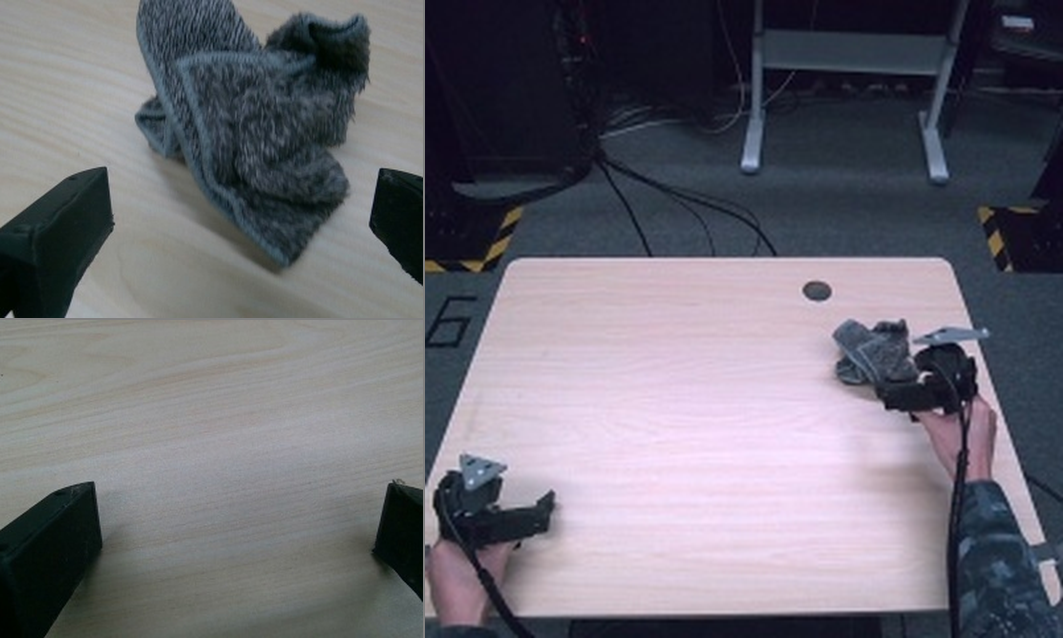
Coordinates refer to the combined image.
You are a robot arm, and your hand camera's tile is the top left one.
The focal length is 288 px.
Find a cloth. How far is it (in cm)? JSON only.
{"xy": [259, 124], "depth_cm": 14.5}
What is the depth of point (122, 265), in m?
0.15
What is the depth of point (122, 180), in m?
0.18
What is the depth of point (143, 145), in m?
0.19
